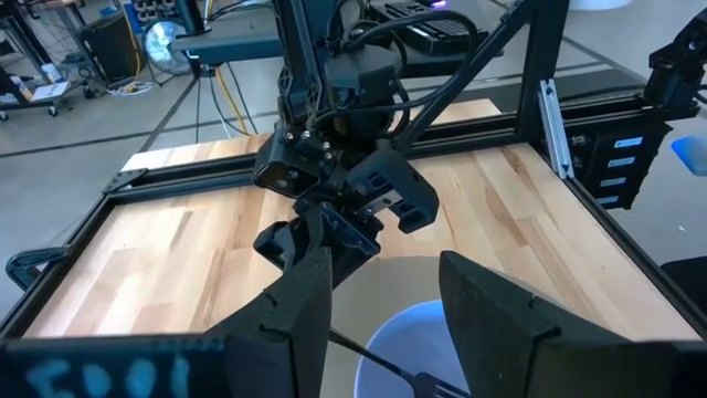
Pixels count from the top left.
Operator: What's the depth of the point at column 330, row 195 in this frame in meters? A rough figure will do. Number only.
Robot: 0.28
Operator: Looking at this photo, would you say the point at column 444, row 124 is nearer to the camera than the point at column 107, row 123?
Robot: Yes
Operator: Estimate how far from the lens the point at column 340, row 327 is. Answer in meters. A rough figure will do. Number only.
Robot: 0.38
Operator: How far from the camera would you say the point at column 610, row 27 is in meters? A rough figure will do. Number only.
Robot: 3.31
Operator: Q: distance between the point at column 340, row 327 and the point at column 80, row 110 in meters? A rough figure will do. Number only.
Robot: 4.19
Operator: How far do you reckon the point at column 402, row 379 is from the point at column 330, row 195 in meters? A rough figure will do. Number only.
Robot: 0.17
